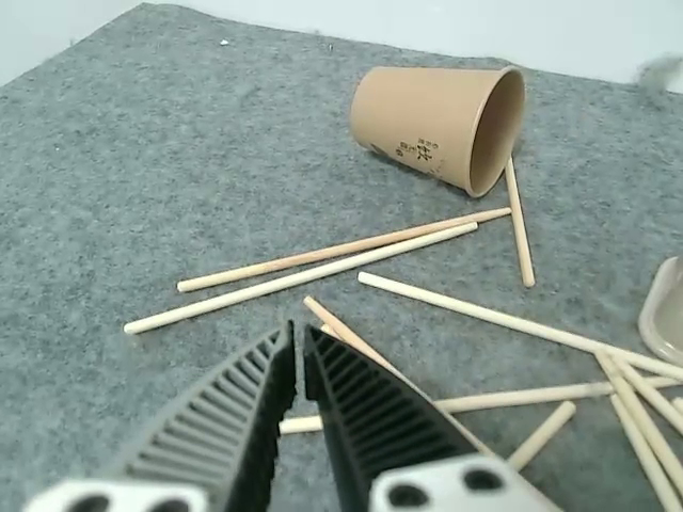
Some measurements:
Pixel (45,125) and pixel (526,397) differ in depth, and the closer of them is pixel (526,397).
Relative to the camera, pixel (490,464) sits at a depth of 7.6 centimetres.
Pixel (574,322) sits 21.5 centimetres from the camera.
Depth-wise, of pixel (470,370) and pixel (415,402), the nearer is pixel (415,402).
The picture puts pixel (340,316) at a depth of 21.9 centimetres.
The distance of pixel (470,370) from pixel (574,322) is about 5.5 centimetres.
